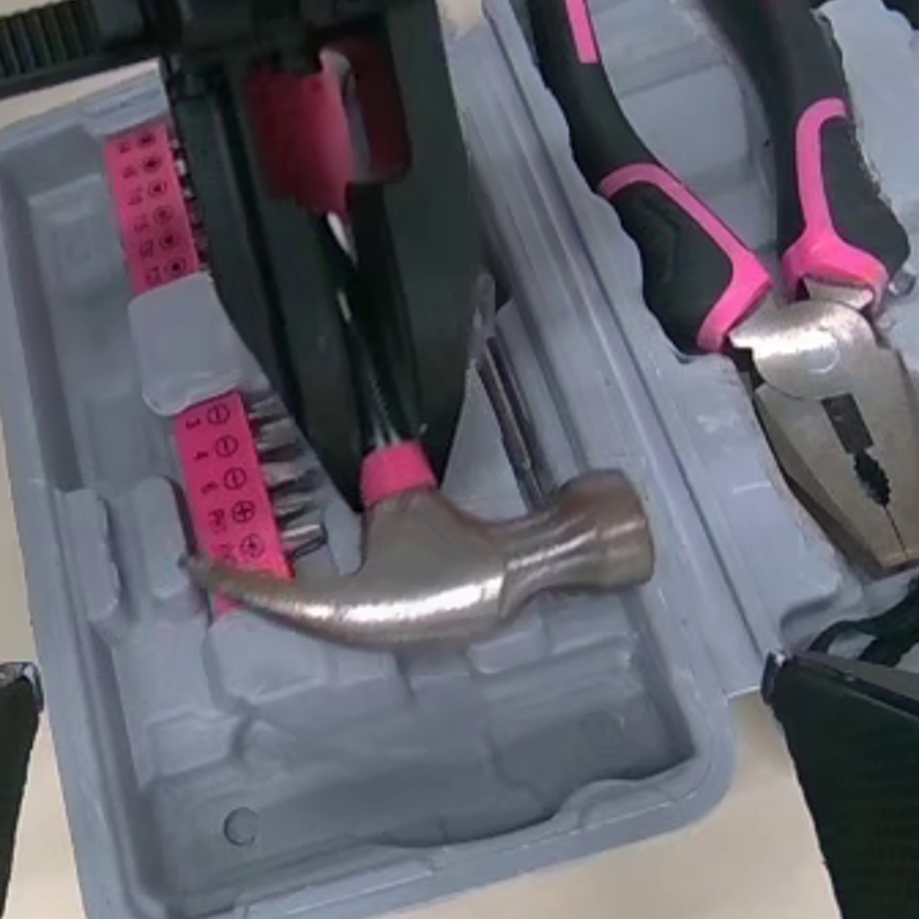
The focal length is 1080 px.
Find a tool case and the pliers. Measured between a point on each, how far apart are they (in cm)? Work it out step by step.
Tool case: pixel (274, 786), depth ≈ 20.6 cm
Pliers: pixel (832, 395), depth ≈ 20.4 cm
Offset in the image plane ≈ 13.0 cm
Depth offset = 20.6 − 20.4 = 0.2 cm
Distance = √(offset in the image plane² + depth offset²) = √(13.0² + 0.2²) = 13.0 cm
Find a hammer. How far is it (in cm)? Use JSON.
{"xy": [444, 575], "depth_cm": 17.1}
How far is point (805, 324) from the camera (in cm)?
20.8
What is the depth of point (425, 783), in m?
0.199
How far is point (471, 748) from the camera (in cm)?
20.0
